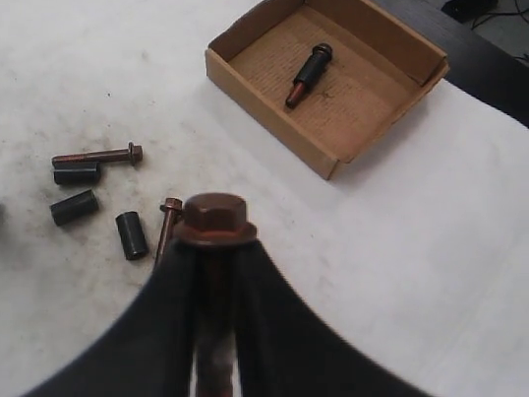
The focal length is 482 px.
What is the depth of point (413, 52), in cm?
44.9
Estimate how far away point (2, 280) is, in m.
0.362
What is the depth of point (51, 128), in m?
0.426
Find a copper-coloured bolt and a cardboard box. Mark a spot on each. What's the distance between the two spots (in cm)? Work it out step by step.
Copper-coloured bolt: at (214, 220), depth ≈ 11.1 cm
Cardboard box: at (268, 113), depth ≈ 41.2 cm
Offset in the image plane ≈ 6.2 cm
Depth offset = 41.2 − 11.1 = 30.1 cm
Distance = √(offset in the image plane² + depth offset²) = √(6.2² + 30.1²) = 30.7 cm
